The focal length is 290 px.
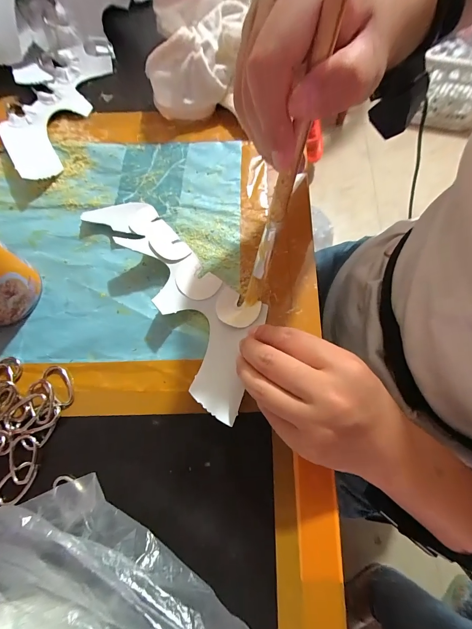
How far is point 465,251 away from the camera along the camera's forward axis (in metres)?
0.208

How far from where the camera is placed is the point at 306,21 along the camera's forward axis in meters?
0.138

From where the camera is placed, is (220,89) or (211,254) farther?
(220,89)

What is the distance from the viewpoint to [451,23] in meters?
0.244

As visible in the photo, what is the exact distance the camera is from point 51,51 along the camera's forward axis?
328 mm

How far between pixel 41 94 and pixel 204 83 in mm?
170

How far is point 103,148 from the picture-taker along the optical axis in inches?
11.68

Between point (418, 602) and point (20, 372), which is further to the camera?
point (418, 602)

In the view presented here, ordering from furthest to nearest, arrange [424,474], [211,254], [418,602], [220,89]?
[418,602], [220,89], [211,254], [424,474]

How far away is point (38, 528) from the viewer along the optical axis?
0.131 metres

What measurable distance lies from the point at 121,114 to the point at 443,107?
4.705 feet

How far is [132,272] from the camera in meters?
0.254

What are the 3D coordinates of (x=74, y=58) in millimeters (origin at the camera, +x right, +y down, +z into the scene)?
(-168, -260, 329)

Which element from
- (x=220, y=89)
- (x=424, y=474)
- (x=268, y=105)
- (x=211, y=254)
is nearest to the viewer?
(x=268, y=105)

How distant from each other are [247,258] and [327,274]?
21.6 centimetres

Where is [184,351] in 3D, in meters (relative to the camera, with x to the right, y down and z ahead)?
(-0.042, 0.033, 0.230)

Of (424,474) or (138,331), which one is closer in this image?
(424,474)

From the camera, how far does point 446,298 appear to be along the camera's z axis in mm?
223

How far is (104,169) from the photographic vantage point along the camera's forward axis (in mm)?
291

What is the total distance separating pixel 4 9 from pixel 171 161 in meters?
0.209

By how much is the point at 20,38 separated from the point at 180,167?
8.14 inches

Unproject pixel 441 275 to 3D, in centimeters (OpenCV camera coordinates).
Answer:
(15.6, -2.7, 22.5)

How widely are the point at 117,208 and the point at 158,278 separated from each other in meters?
0.082
